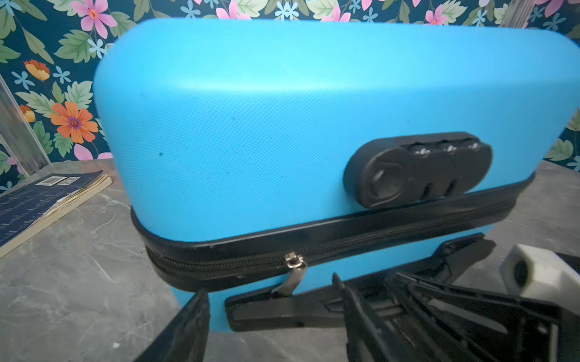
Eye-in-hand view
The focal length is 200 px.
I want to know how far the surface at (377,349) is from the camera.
0.063 m, roughly.
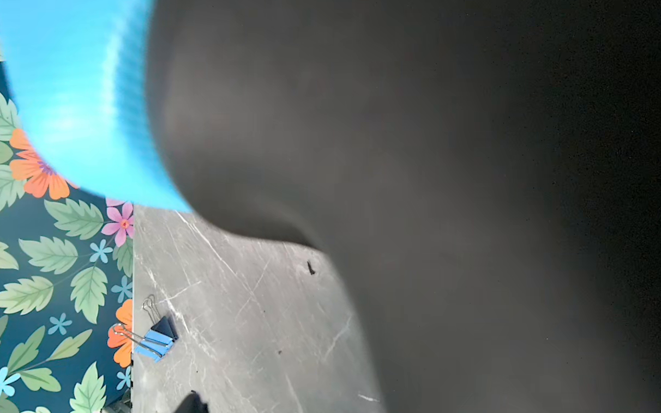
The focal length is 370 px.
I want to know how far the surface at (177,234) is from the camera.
0.430 m, roughly.
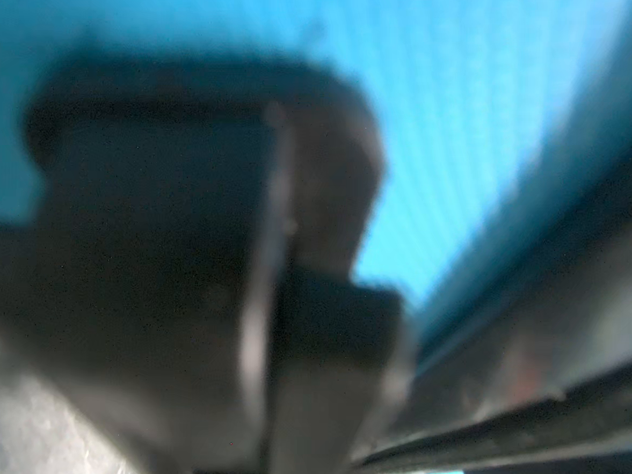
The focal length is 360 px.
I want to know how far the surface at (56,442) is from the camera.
0.091 m, roughly.
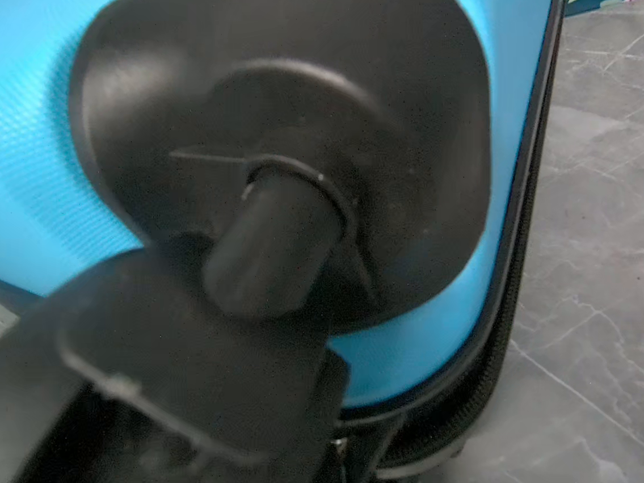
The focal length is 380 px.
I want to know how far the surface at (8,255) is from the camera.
0.113 m, roughly.
